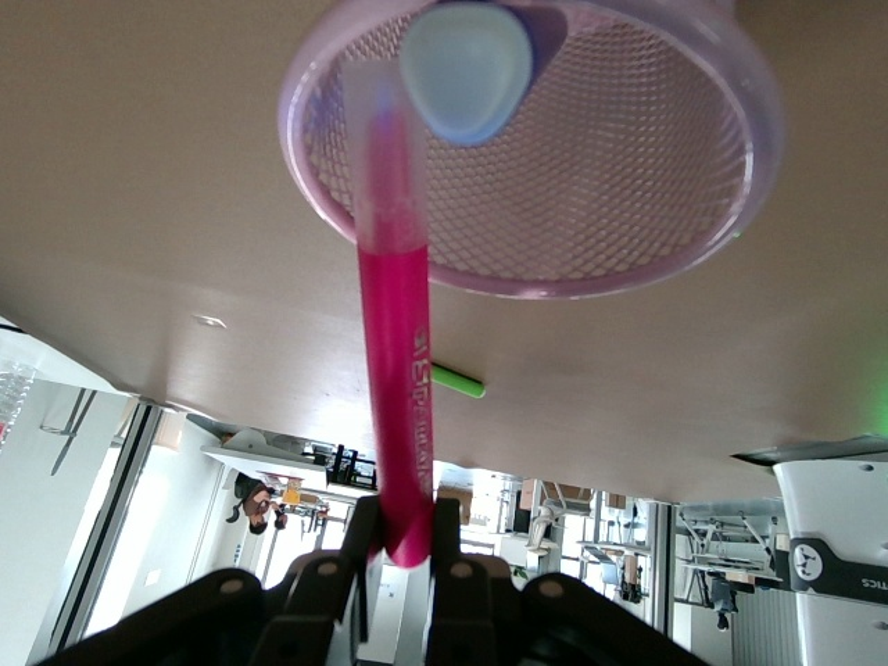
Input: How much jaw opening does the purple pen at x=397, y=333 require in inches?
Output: 0.5 inches
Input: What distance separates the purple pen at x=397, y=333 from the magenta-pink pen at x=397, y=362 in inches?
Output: 0.3 inches
